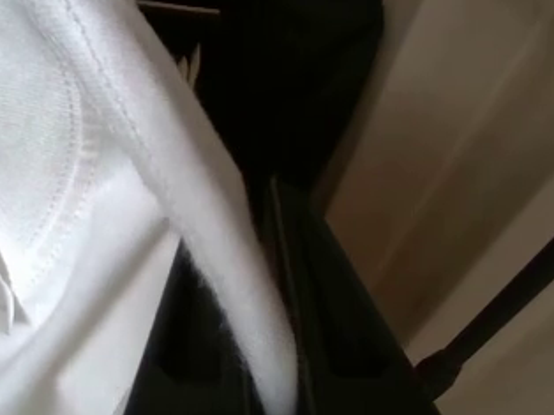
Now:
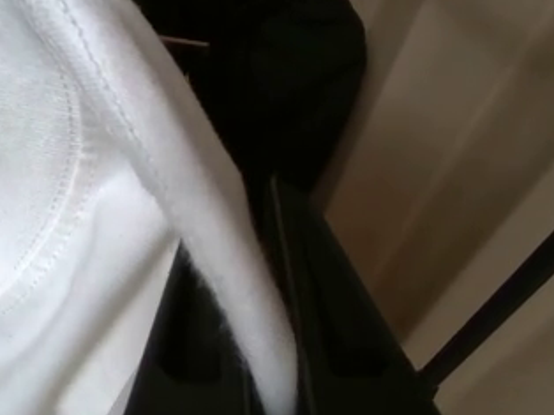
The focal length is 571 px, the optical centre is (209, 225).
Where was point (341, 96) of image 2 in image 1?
[357, 64]
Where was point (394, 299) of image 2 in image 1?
[410, 276]
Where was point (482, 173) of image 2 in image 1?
[505, 144]
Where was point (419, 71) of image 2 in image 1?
[439, 37]
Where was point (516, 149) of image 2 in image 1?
[541, 118]
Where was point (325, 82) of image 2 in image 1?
[340, 48]
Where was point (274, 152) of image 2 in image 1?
[287, 124]
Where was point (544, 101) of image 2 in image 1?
out of view
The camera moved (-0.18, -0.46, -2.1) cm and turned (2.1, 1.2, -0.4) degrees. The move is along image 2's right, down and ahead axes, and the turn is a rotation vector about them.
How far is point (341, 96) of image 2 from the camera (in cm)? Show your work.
In image 1: (357, 64)
Lens distortion: small
With the camera's turn undone = (357, 64) rotated by (-2.1, -1.2, 0.4) degrees = (344, 88)
Parallax in y = 88 - 96 = -8 px, too small to triangulate
Depth by eye ≈ 64.7 cm
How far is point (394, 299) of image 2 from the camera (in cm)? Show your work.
In image 1: (410, 276)
Lens distortion: small
With the camera's turn undone = (410, 276) rotated by (-2.1, -1.2, 0.4) degrees = (397, 298)
Parallax in x = 397 - 394 = 3 px, too small to triangulate
Depth by eye ≈ 88.5 cm
